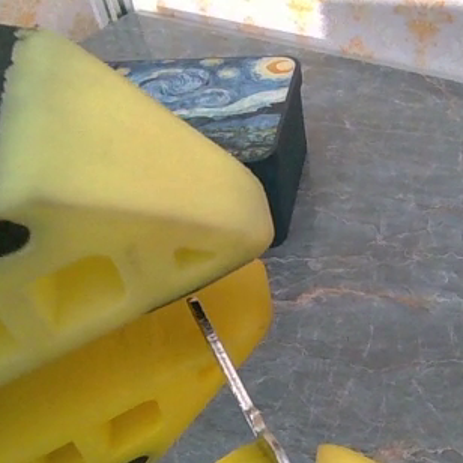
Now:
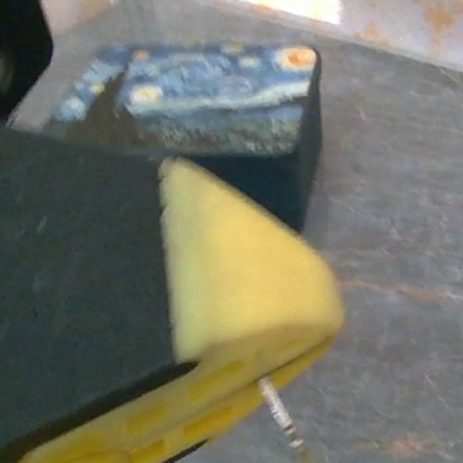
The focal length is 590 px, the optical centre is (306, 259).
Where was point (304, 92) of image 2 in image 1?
[282, 98]
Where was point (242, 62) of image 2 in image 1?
[221, 73]
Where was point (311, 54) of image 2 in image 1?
[291, 63]
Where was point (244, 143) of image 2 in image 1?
hidden
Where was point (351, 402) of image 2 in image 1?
[335, 410]
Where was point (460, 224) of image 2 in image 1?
[447, 228]
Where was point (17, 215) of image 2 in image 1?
moved
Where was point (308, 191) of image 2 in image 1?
[292, 200]
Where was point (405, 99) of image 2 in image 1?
[390, 108]
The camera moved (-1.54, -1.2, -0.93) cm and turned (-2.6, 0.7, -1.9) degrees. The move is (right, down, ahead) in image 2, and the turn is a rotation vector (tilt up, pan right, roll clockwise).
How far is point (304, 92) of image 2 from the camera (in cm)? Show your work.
In image 1: (282, 98)
Lens distortion: small
Corrected for the turn = (282, 98) rotated by (2.6, -0.7, 1.9) degrees = (280, 68)
Disparity in x = 280 − 304 = -24 px
Pixels from centre = 280 − 306 = -26 px
Depth = (focal length × move right − pixels from centre × move ahead) / disparity = (590 × (-1.54) − (-26) × (-0.93)) / (-24) = (-908.6 − 24.18) / (-24) = -932.78 / (-24) = 38.9 cm
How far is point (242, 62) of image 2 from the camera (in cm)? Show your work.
In image 1: (221, 73)
Lens distortion: small
Corrected for the turn = (221, 73) rotated by (2.6, -0.7, 1.9) degrees = (219, 40)
Disparity in x = 219 − 242 = -23 px
Pixels from centre = 219 − 306 = -87 px
Depth = (focal length × move right − pixels from centre × move ahead) / disparity = (590 × (-1.54) − (-87) × (-0.93)) / (-23) = (-908.6 − 80.91) / (-23) = -989.51 / (-23) = 43.0 cm
